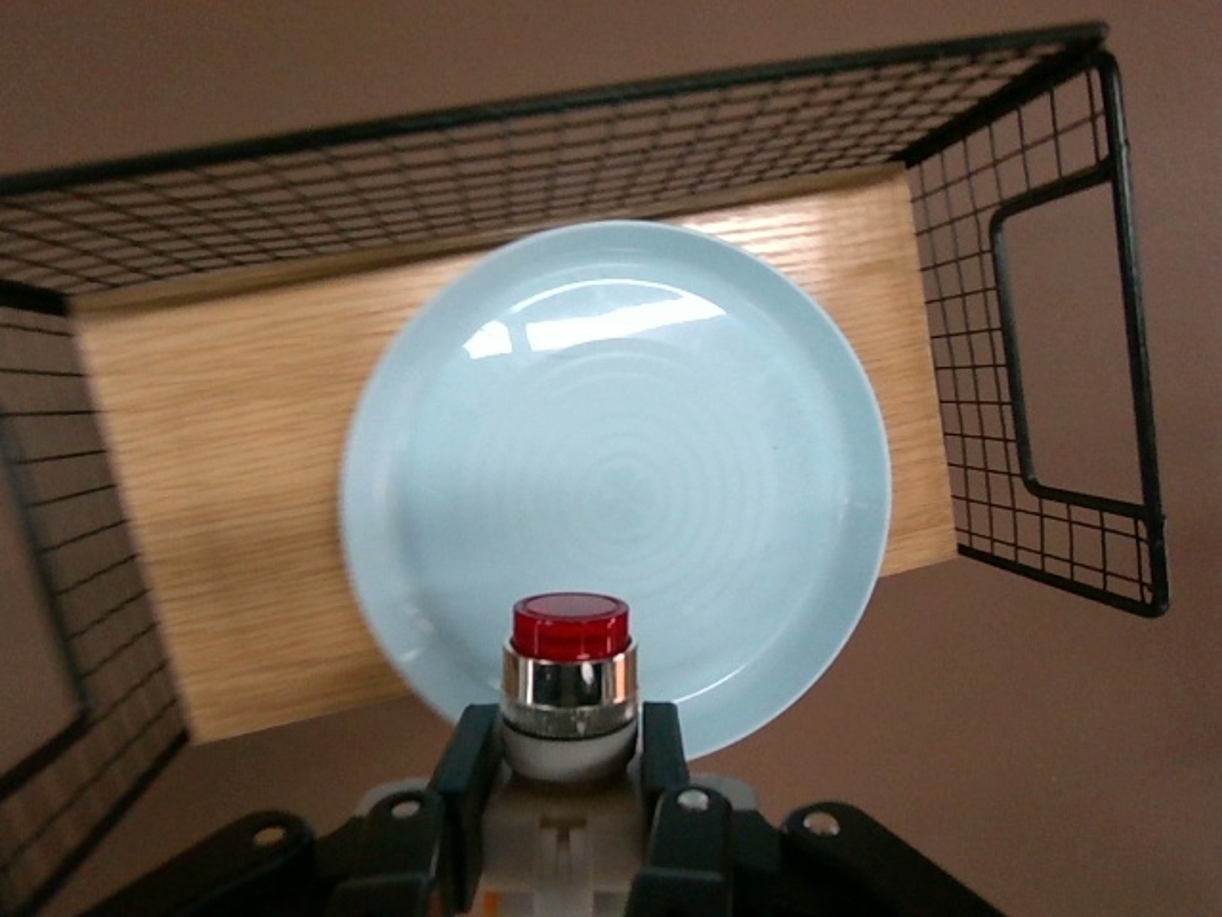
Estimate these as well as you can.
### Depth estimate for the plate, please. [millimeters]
I'd say 255 mm.

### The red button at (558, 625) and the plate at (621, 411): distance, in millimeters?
About 123 mm apart.

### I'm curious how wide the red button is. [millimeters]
Around 22 mm, I'd say.

